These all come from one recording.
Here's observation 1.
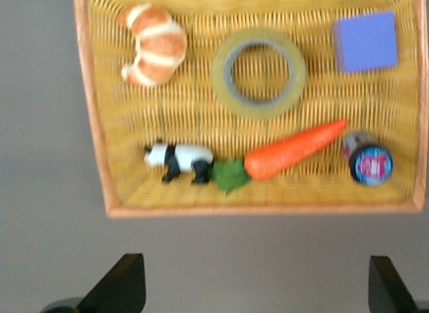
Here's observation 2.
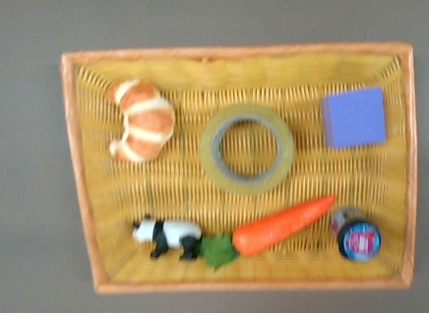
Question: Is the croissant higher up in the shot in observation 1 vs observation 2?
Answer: yes

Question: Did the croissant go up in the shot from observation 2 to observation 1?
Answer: yes

